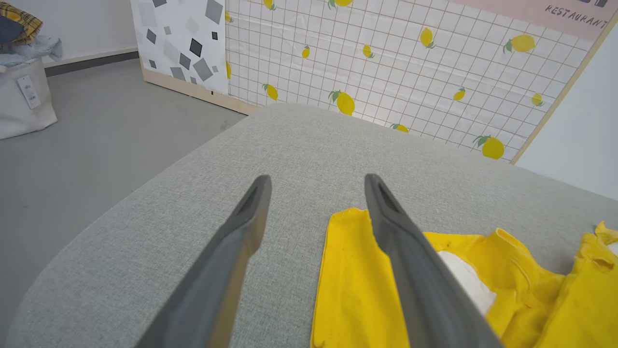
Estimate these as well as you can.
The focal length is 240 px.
The lemon-print panel at x=410, y=72 has a depth from the camera of 82.8 centimetres.
From the grey floor at x=96, y=135 to the lemon-print panel at x=410, y=72 it is 118.2 centimetres.
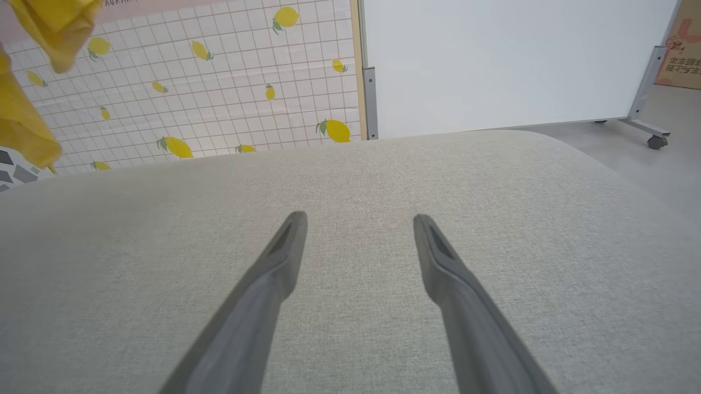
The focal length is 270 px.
Pixel x=595, y=254 has a depth from the camera of 22.2 centimetres.
From the white board at x=504, y=59 to pixel x=119, y=177 it is 118.7 centimetres.
